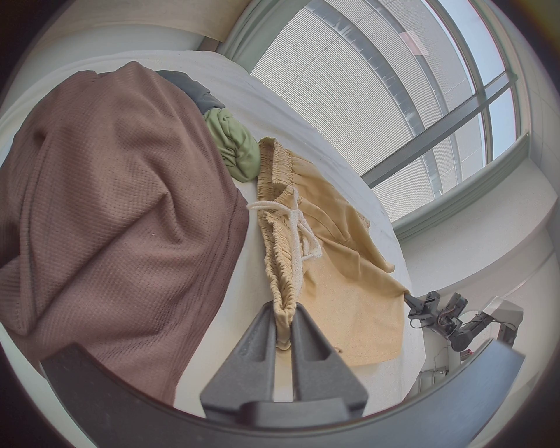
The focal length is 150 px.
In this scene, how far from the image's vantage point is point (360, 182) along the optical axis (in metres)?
1.021

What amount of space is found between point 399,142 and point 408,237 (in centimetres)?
122.3

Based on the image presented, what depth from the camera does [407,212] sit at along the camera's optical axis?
1.502 meters

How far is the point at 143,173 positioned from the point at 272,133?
36.1cm

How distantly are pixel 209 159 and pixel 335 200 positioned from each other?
0.583 ft

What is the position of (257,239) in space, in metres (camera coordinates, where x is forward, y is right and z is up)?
(0.191, -0.028, -0.019)

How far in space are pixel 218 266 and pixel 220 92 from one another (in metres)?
0.432

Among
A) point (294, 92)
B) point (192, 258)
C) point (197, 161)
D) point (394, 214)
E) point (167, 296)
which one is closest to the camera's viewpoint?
point (167, 296)

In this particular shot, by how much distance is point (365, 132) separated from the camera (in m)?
1.045

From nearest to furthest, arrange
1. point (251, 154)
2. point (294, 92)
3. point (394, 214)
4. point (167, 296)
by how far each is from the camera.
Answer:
point (167, 296)
point (251, 154)
point (294, 92)
point (394, 214)

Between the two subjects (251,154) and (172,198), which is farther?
(251,154)

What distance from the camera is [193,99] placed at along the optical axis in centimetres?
15.4

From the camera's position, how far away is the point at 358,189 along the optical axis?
2.611ft

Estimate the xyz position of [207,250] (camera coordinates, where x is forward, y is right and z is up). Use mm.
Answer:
(121, -61, -22)

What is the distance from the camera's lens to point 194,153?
0.139 metres

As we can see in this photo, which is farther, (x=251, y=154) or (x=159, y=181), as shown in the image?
(x=251, y=154)

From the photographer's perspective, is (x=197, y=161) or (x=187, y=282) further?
(x=197, y=161)

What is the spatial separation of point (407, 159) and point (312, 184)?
1.452 m

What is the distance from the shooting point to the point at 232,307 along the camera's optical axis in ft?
0.439

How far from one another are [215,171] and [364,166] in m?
1.533

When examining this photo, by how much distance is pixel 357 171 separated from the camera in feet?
4.428

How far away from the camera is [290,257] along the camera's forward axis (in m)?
0.110

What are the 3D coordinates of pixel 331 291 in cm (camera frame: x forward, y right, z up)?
(20.6, 7.7, -10.0)
